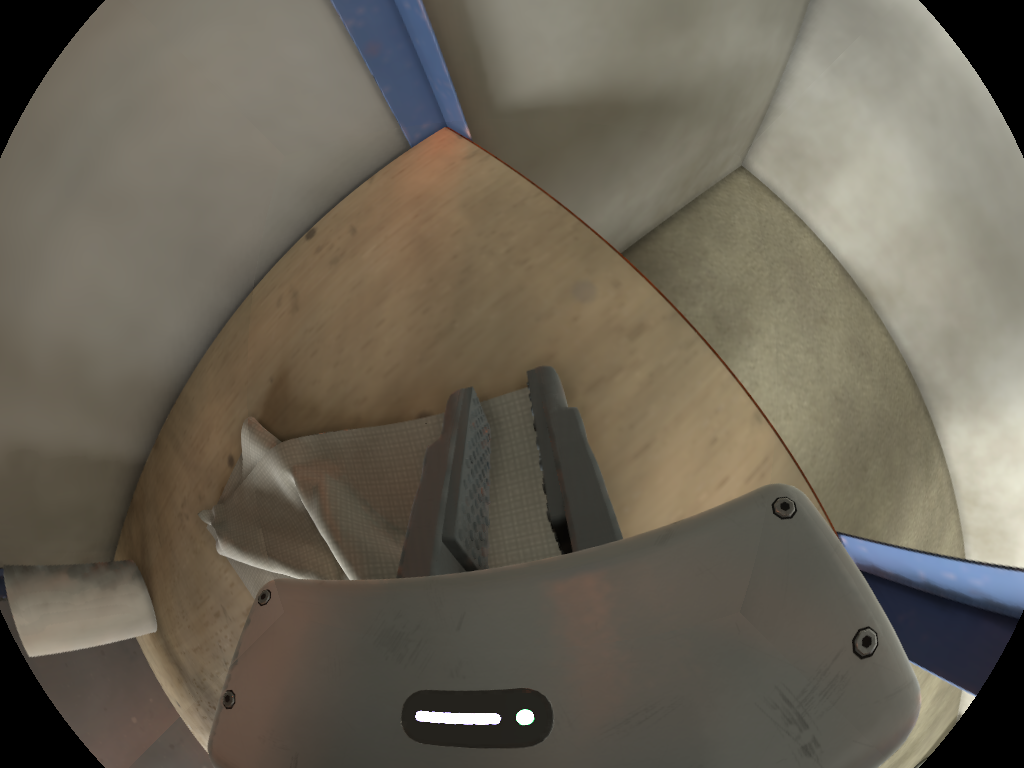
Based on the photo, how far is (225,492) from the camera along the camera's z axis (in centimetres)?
18.4

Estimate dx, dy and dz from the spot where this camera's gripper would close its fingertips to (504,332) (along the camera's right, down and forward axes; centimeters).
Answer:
(-0.2, -2.6, 2.7)

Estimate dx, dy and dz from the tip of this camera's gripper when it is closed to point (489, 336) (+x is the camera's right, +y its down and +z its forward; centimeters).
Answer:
(-0.9, -2.4, 2.8)

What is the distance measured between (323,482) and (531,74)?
0.364 metres

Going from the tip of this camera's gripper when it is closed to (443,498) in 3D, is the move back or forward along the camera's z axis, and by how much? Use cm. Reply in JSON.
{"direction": "back", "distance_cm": 6.8}

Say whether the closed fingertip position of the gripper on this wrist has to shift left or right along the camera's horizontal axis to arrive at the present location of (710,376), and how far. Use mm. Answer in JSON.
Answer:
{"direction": "right", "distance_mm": 104}

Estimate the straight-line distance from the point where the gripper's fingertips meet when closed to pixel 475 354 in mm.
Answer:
35

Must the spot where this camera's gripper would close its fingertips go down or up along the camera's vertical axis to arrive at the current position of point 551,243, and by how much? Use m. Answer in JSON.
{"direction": "up", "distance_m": 0.080}

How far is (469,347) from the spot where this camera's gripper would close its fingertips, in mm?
40

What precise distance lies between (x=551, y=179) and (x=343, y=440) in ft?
1.247

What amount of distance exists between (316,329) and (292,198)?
11.2cm

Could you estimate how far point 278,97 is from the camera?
0.120 m

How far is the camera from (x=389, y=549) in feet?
0.470

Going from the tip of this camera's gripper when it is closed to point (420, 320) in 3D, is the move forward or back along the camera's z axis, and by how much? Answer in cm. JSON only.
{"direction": "forward", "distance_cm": 3.7}

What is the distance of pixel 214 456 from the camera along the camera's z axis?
0.195 meters

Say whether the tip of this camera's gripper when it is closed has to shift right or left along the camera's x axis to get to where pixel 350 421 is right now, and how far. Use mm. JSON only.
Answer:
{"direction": "left", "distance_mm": 91}

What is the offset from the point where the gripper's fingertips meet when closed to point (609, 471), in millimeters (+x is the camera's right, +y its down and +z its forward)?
(48, 42, 5)

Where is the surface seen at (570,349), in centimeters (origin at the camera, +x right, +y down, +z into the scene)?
(2.9, -1.7, 16.6)

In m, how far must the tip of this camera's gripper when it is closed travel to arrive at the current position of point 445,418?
0.040

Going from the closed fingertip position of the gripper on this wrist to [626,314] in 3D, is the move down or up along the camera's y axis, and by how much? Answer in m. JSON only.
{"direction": "up", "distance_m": 0.036}
